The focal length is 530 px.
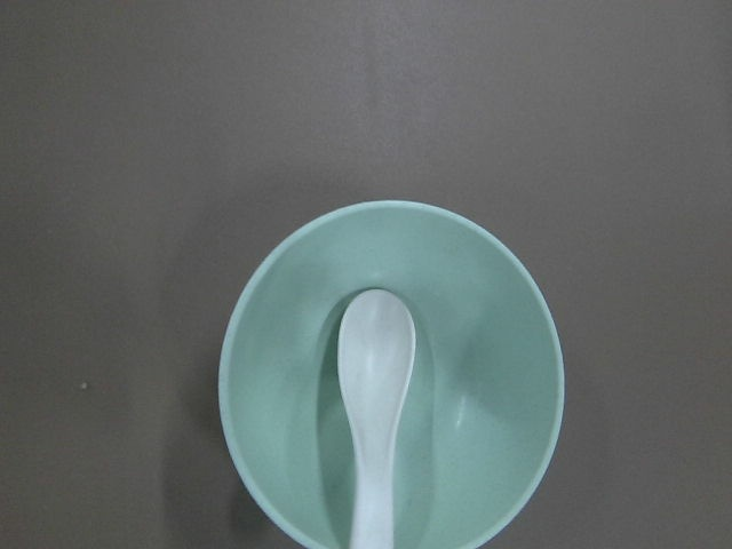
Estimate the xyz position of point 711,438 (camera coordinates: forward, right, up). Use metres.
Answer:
(0.292, 0.190, -0.089)

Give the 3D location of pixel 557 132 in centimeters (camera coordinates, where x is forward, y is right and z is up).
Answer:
(29.6, 10.6, 8.1)

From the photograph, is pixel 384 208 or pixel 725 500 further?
pixel 725 500

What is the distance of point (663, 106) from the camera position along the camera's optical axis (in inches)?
12.58

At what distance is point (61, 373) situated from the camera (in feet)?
0.700

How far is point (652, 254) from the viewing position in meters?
0.300

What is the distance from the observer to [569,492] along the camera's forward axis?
0.264 metres

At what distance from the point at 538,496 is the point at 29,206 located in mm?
265

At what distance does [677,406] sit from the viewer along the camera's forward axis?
0.289 m

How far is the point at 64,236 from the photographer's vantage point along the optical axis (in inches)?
8.72

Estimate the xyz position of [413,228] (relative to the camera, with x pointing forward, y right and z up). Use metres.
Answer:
(0.211, 0.019, 0.020)

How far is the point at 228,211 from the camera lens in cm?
24.1

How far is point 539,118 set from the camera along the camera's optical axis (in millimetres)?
294

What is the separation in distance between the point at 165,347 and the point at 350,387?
3.15 inches

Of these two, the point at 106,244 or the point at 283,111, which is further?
the point at 283,111

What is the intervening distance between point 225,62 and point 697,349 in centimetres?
29.3

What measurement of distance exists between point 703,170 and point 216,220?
0.936 ft

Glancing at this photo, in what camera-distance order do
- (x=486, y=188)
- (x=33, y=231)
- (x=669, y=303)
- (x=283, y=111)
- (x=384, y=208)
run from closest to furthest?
1. (x=384, y=208)
2. (x=33, y=231)
3. (x=283, y=111)
4. (x=486, y=188)
5. (x=669, y=303)

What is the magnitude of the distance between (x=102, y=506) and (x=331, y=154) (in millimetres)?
180

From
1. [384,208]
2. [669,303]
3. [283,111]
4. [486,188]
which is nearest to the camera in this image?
[384,208]

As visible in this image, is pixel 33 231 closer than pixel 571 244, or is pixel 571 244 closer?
pixel 33 231

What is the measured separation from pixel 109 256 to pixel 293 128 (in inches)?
3.99

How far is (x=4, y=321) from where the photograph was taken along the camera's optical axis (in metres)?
0.211
